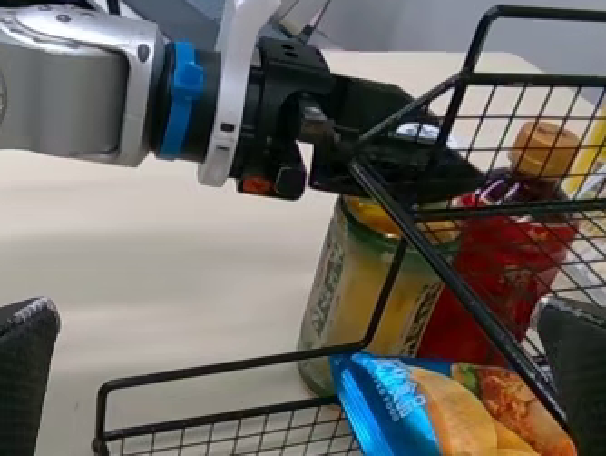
Between the surface at (309, 342) and the surface at (153, 68), the one more in the foreground is the surface at (153, 68).
Between the surface at (583, 306) and the surface at (9, 135), the more distant from the lens is the surface at (9, 135).
The 3D distance between the surface at (309, 342) and the surface at (242, 93) comes to 5.9 inches.
The camera sees the surface at (454, 246) at a depth of 12.9 inches.
Relative to the camera, the surface at (394, 122) sits at a depth of 8.9 inches.
The straight-line distance between the surface at (583, 306) and the surface at (394, 122) is 5.3 inches.
Relative to the camera, the surface at (242, 93) sits at a depth of 10.8 inches.
